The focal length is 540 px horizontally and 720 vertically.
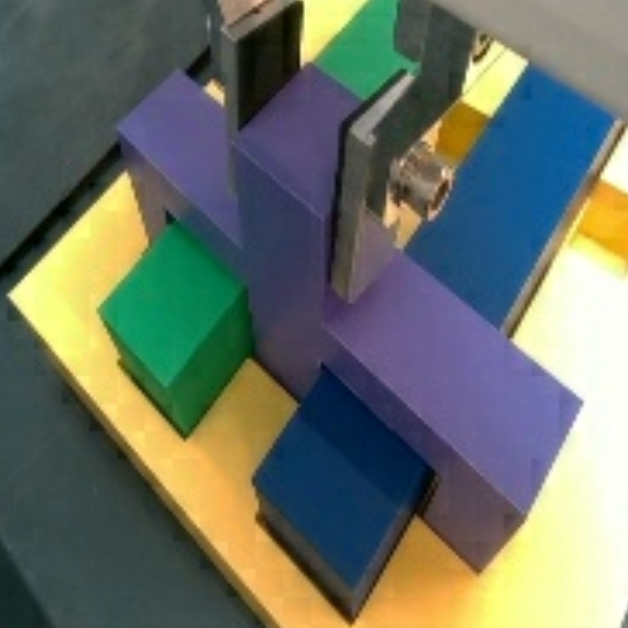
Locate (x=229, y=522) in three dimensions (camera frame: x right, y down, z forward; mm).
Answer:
(-28, 52, 176)

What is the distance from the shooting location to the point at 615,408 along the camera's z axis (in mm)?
187

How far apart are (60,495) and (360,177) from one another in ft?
0.642

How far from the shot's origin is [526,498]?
0.132 meters

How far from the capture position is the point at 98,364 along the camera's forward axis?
0.672ft

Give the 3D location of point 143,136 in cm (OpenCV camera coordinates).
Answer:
(-6.0, -4.7, 18.5)

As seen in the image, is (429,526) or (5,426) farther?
(5,426)

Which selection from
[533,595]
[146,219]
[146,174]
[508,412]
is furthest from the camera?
[146,219]

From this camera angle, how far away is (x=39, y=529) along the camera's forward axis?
23.2cm

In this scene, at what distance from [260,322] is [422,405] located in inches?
2.61

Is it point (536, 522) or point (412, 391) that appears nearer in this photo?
point (412, 391)

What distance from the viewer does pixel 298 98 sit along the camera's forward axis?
142 millimetres

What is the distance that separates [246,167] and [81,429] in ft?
0.540

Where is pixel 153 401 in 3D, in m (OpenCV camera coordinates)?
(-0.059, 0.024, 0.196)

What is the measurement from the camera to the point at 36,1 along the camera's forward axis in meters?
0.300

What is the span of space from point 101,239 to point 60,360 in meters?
0.046

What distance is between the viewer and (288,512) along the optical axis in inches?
5.92

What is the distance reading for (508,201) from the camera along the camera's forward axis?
0.630ft

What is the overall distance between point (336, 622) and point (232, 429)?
60mm

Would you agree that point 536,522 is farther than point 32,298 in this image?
No

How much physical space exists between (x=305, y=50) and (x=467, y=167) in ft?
0.379

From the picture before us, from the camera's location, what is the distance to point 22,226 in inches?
11.72

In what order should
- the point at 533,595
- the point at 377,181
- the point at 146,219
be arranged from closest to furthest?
the point at 377,181 → the point at 533,595 → the point at 146,219
